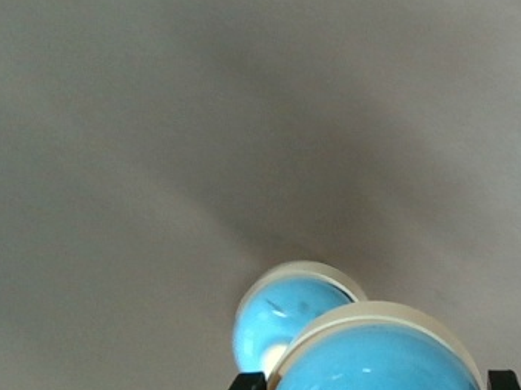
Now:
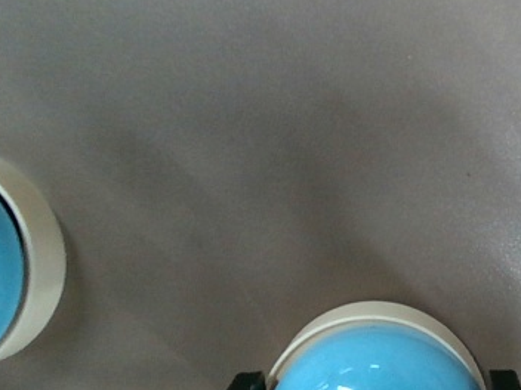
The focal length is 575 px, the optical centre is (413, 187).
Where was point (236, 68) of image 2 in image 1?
[472, 206]
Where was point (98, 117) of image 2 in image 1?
[391, 242]
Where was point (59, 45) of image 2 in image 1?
[364, 202]
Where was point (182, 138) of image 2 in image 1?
[443, 249]
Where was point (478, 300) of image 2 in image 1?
out of view
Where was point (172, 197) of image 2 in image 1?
[440, 284]
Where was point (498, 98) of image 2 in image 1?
out of view
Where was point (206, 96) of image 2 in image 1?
[456, 224]
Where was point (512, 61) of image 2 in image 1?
out of view
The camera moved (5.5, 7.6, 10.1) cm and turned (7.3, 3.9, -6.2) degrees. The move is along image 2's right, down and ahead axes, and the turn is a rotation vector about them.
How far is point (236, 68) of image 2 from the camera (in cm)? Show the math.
Match in image 1: (472, 206)
Lens distortion: small
With the camera's turn undone = (472, 206) rotated by (-7.3, -3.9, 6.2) degrees = (427, 284)
Shift in y = 284 - 68 = 216 px
Pixels from centre = 284 - 187 = 97 px
Depth = (focal length * move down - pixels from centre * move ahead) / shift = (575 * 7.6 - 97 * 10.1) / 216 = (4370 - 979.7) / 216 = 3390.3 / 216 = 15.7 cm
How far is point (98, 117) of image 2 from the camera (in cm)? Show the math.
Match in image 1: (391, 242)
Lens distortion: small
With the camera's turn undone = (391, 242) rotated by (-7.3, -3.9, 6.2) degrees = (341, 313)
Shift in x = 341 - 98 = 243 px
Pixels from centre = 341 - 413 = -72 px
Depth = (focal length * move right - pixels from centre * move ahead) / shift = (575 * 5.5 - (-72) * 10.1) / 243 = (3162.5 - (-727.2)) / 243 = 3889.7 / 243 = 16.0 cm
